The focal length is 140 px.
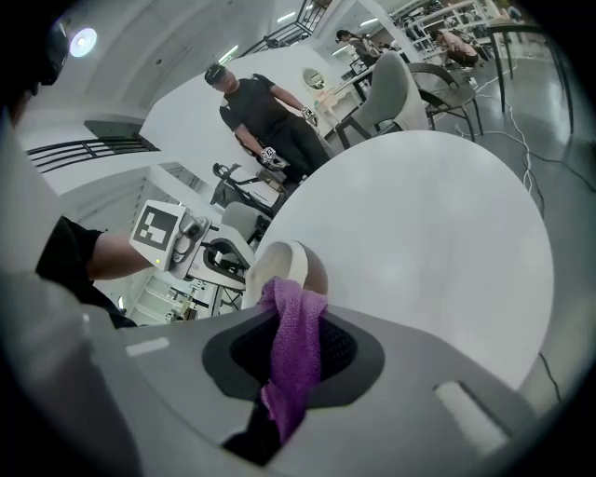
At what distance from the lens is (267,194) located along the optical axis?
88.94 inches

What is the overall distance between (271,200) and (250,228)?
138.4 cm

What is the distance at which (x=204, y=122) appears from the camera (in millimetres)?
2187

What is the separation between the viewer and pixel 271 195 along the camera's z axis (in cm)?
230.2

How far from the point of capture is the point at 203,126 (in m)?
2.218

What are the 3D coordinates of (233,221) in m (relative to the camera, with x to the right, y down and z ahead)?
(-0.490, -0.088, 1.016)

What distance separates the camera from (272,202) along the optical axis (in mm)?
2299

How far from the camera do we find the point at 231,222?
3.356 feet

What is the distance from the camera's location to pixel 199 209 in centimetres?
223.5

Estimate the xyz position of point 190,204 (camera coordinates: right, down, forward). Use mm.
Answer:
(-1925, -509, 2152)

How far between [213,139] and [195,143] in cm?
44.2

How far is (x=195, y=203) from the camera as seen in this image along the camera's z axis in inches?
86.27

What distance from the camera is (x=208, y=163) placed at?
2.610 meters

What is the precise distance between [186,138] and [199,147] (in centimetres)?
39.6

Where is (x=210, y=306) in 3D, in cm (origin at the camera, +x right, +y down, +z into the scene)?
(-86.5, 73.0, 118.5)
